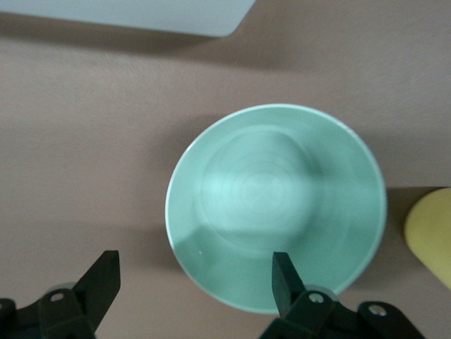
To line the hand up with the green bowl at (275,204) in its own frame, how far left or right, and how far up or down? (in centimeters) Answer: Right by 5.3 centimeters and up by 2.9 centimeters
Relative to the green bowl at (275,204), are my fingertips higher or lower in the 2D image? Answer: Lower
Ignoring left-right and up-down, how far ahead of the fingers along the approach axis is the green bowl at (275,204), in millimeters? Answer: 41 millimeters
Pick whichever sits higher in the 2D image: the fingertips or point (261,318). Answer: The fingertips
